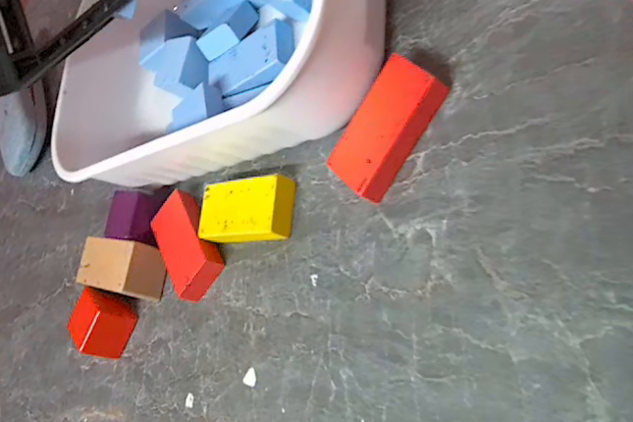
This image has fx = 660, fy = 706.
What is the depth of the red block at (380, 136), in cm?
28.6
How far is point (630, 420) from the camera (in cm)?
20.9
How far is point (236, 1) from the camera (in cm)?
42.1
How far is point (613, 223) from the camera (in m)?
0.231
